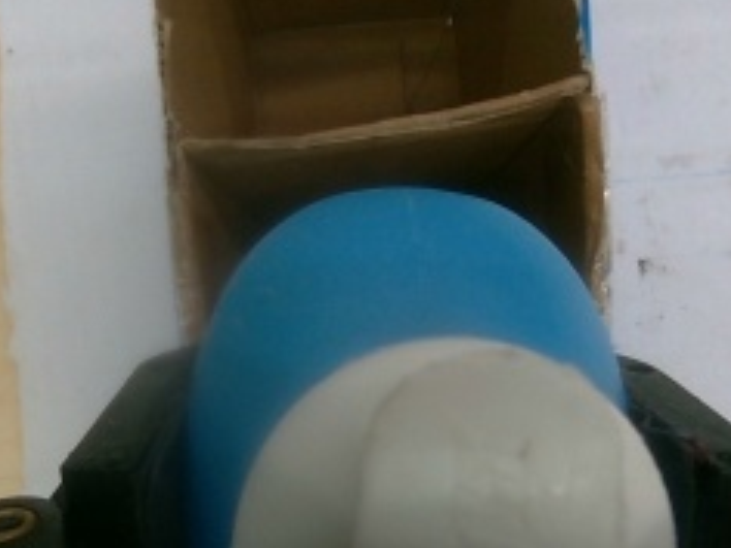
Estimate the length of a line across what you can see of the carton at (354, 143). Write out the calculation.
Actual size ≈ 9.8 cm
Endpoints: (170, 158), (597, 125)
Apparent size = √((597 − 170)² + (158 − 125)²) = 428 px
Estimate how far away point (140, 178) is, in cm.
32.7
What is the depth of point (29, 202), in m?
0.335
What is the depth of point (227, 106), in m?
0.239
